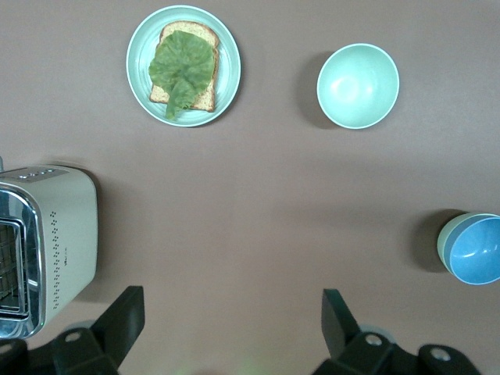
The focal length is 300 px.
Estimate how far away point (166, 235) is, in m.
0.616
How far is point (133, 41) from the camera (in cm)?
52.0
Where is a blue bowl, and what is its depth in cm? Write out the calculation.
Position in the image: (478, 250)
Opposite edges: (468, 213), (468, 283)
Span in the image = 283 - 213 = 70 px
Physical span ≈ 13.1 cm
Distance = focal length * physical span / span in the image = 300 * 13.1 / 70 = 56.1 cm
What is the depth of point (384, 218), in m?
0.598
